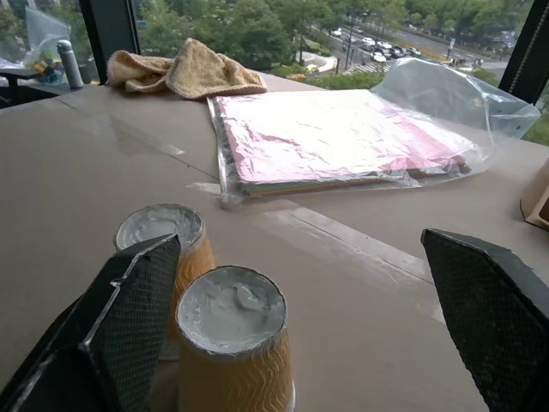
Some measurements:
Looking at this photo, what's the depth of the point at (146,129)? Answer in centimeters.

45.8 centimeters

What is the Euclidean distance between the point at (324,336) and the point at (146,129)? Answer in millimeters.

368 millimeters

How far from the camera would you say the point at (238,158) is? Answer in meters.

0.386 meters

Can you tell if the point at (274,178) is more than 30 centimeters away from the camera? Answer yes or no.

Yes

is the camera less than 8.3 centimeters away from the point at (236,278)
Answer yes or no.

No

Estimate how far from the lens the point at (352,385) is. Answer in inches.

7.4 inches

